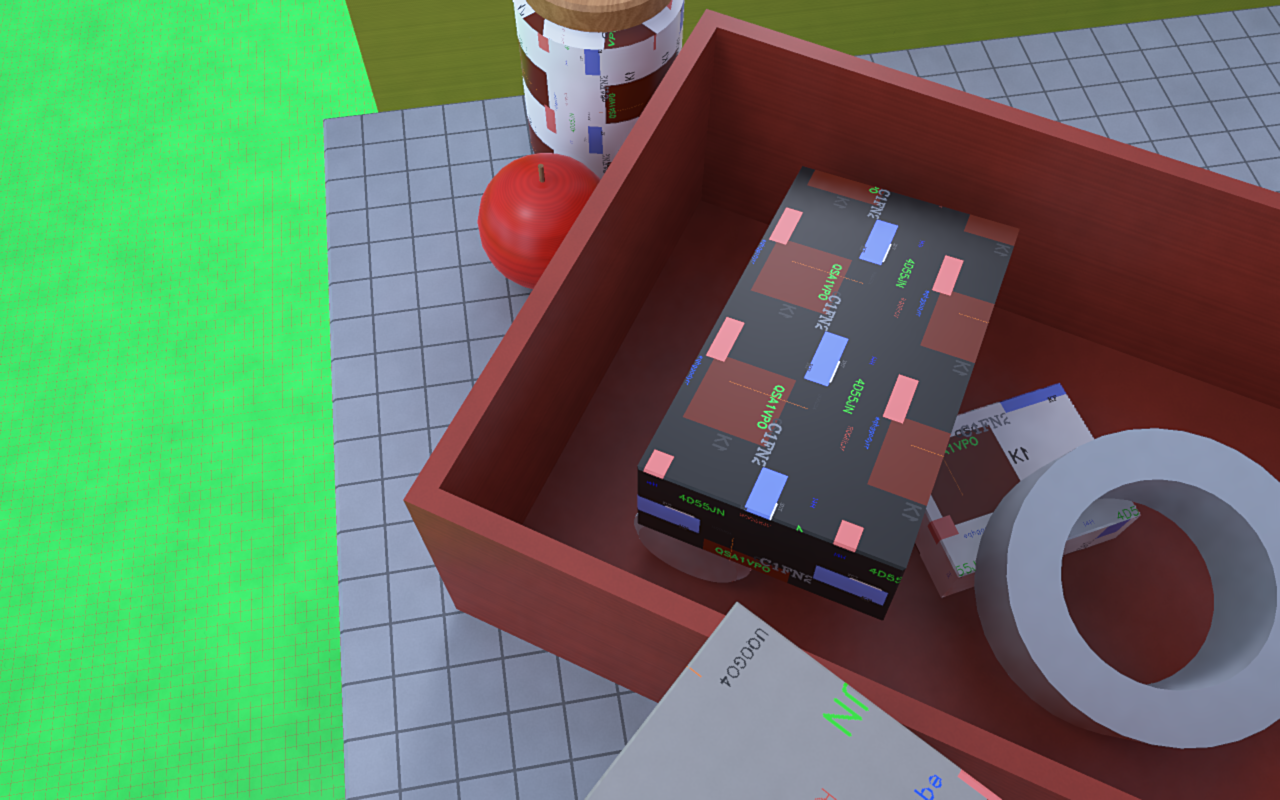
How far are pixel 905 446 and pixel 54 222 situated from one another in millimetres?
1598

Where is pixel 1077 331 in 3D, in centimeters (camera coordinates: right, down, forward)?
(21.7, -3.4, 51.3)

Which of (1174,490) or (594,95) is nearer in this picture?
(1174,490)

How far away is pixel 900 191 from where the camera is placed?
48.6cm

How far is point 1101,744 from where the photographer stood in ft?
1.38

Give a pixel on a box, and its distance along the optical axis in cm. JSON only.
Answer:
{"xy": [829, 390], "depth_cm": 37.9}

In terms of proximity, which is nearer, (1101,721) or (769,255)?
(1101,721)

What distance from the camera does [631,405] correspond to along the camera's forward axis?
494 mm

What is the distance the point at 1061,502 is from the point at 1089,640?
0.305 ft

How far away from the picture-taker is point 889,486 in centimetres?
35.4

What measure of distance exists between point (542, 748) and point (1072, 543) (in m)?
0.24

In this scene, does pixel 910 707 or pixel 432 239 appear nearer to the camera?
pixel 910 707

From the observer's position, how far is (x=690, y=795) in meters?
0.23

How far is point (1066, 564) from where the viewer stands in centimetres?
45.8

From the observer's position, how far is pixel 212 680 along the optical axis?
1.25 meters

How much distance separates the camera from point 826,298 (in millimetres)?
407

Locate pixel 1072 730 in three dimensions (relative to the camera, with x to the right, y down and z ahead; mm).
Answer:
(177, 136, 423)

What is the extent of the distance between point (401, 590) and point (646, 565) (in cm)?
10.8
